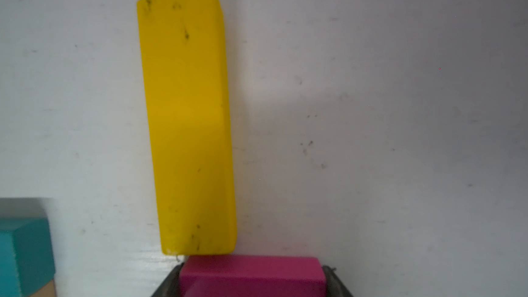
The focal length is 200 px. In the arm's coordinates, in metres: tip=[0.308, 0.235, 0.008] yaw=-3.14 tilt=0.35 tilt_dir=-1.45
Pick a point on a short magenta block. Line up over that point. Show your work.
Short magenta block: pixel (253, 295)
Going straight down, the gripper lands at: (258, 279)
Gap right in the picture: about -0.002 m
Gap up in the picture: about 0.005 m (measured parallel to the ground, though from here the point appears below the landing spot)
Picture right, in the arm's axes = (cos(yaw), sin(yaw)) = (cos(-3.14), sin(-3.14)) = (-1.000, -0.002)
Picture up, in the arm's axes = (-sin(yaw), cos(yaw)) = (0.002, -1.000)
Move = gap right * picture right + gap up * picture up = -0.002 * (-1.000, -0.002) + 0.005 * (0.002, -1.000) = (0.002, -0.005) m
New position = tip + move = (0.308, 0.235) + (0.002, -0.005) = (0.310, 0.230) m
Distance to move = sqrt(0.002^2 + (-0.005)^2) = 0.005 m
Lined up to begin with (within 0.02 m)? 0.005 < 0.02, so yes
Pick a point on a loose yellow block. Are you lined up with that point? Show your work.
Loose yellow block: pixel (188, 121)
Going straight down, the gripper lands at: (258, 279)
Gap right in the picture: about -0.027 m
Gap up in the picture: about 0.065 m
Picture right, in the arm's axes = (cos(yaw), sin(yaw)) = (cos(-3.14), sin(-3.14)) = (-1.000, -0.002)
Picture up, in the arm's axes = (-sin(yaw), cos(yaw)) = (0.002, -1.000)
Move = gap right * picture right + gap up * picture up = -0.027 * (-1.000, -0.002) + 0.065 * (0.002, -1.000) = (0.027, -0.065) m
New position = tip + move = (0.308, 0.235) + (0.027, -0.065) = (0.335, 0.170) m
Distance to move = sqrt(0.027^2 + (-0.065)^2) = 0.070 m
Lined up (within 0.02 m)? 0.070 >= 0.02, so no
